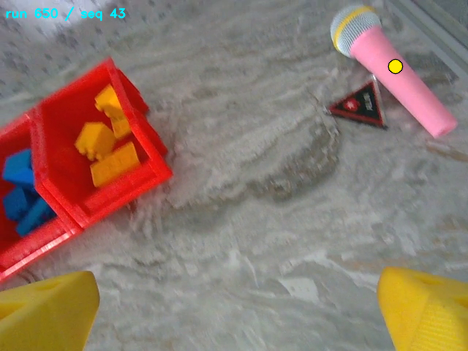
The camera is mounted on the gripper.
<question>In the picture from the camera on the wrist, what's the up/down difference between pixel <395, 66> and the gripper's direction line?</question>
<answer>50 mm up</answer>
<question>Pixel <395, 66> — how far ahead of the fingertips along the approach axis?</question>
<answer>234 mm</answer>
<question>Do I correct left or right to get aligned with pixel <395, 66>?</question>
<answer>right</answer>
